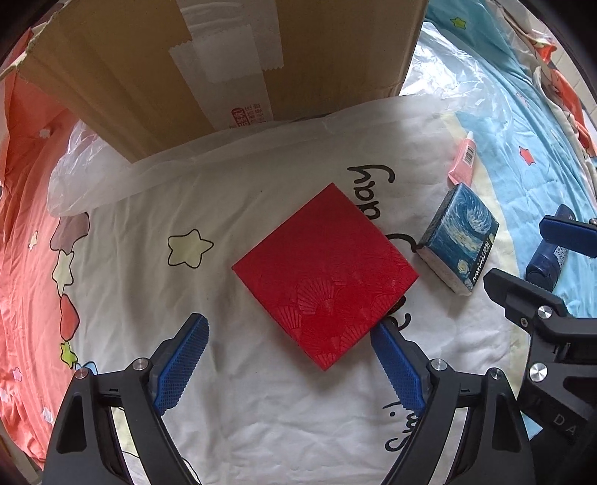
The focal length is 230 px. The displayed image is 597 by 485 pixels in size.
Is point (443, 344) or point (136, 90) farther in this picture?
point (443, 344)

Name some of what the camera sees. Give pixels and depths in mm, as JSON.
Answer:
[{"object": "red box", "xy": [324, 276], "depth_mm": 102}, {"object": "bedsheet", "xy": [148, 208], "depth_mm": 149}]

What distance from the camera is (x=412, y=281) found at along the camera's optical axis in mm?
100

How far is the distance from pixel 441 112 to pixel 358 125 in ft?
0.330

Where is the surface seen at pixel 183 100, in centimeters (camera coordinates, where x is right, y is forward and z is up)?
(-6.7, 10.7, 8.6)

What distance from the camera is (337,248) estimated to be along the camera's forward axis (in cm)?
10.5

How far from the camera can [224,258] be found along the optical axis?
13.8 centimetres

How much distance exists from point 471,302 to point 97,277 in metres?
0.293

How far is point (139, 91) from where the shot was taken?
86 millimetres

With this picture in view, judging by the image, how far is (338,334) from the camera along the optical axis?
9.5 centimetres

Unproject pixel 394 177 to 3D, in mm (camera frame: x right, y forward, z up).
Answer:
(68, 148, 46)

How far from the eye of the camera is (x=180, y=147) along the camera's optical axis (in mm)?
143

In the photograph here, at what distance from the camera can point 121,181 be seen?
0.477 ft

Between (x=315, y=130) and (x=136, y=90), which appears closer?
(x=136, y=90)

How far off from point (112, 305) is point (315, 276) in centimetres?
16.0

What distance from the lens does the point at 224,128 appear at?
0.141 m

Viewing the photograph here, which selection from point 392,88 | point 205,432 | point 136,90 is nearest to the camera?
point 136,90

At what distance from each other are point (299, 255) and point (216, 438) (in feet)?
0.460
